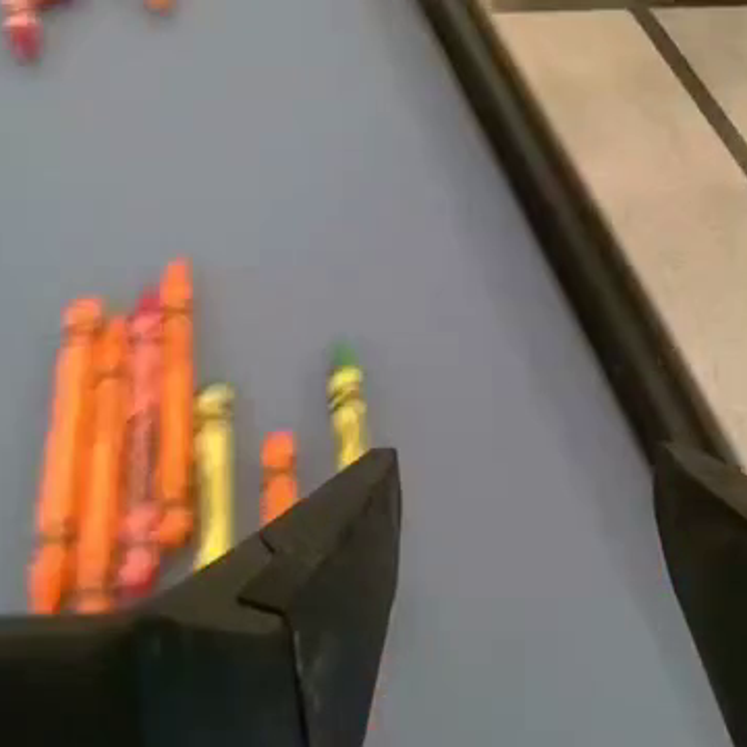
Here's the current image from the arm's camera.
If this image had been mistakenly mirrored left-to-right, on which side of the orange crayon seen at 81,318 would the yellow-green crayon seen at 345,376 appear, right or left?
Left
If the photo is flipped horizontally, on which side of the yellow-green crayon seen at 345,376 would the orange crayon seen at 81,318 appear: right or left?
Right
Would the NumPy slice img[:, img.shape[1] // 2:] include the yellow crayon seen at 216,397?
No
